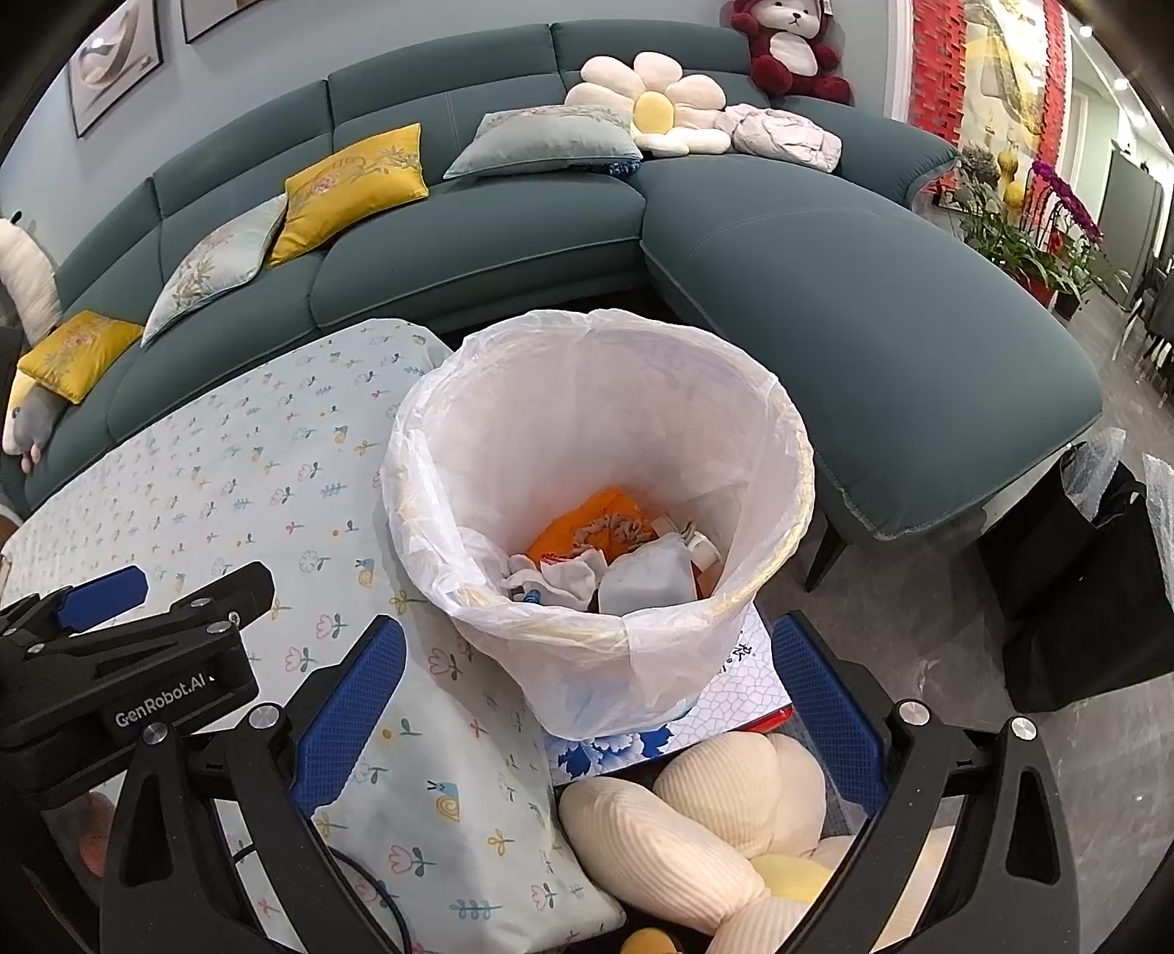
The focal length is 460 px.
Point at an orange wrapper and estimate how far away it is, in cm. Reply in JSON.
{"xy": [588, 525], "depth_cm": 41.2}
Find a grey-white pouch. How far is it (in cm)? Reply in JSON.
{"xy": [654, 580], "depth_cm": 33.2}
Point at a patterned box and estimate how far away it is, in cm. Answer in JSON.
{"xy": [727, 690], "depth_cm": 39.8}
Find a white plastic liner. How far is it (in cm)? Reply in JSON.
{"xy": [610, 397], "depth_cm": 37.1}
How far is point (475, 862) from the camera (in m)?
0.15
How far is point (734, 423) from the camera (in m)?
0.32
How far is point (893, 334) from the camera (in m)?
0.41
